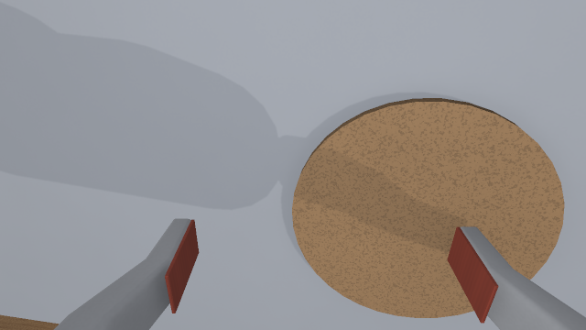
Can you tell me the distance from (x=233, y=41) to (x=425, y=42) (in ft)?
0.194

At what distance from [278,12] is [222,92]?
33 millimetres

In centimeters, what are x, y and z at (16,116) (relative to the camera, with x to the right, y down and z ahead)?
(-11.4, -2.0, 14.3)

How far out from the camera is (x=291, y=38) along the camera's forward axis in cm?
10.9

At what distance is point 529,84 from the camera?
0.101 meters

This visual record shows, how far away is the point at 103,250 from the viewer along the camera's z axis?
0.168 metres

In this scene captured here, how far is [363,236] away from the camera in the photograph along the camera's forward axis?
0.428ft

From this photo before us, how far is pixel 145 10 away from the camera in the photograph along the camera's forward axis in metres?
0.114

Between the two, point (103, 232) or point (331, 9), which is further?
point (103, 232)

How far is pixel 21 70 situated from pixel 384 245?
15.3 cm

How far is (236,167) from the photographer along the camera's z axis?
0.436ft

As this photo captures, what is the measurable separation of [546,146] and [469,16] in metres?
0.048

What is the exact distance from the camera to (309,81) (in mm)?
113

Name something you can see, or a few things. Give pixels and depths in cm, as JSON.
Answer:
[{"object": "coaster", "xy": [416, 200], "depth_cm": 12.0}]

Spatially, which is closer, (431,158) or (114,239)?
(431,158)

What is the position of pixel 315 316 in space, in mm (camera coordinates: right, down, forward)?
(10, 69, 159)

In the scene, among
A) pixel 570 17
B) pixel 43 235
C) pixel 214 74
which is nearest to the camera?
pixel 570 17

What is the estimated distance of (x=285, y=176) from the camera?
0.428 feet
